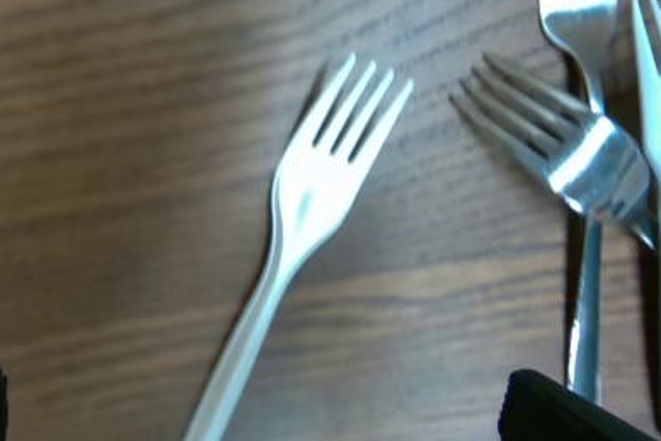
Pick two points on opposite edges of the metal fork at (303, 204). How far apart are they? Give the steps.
Physical span ≈ 13.7 cm
Edges: (187, 425), (375, 69)
Span in pixels = √((375 - 187)² + (425 - 69)²) = 403 px
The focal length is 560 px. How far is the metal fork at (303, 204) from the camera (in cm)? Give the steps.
Distance from the camera = focal length × physical span / span in pixels = 560 × 13.7 / 403 = 19.0 cm
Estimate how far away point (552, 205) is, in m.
0.184
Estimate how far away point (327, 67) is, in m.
0.175
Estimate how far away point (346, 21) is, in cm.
17.4
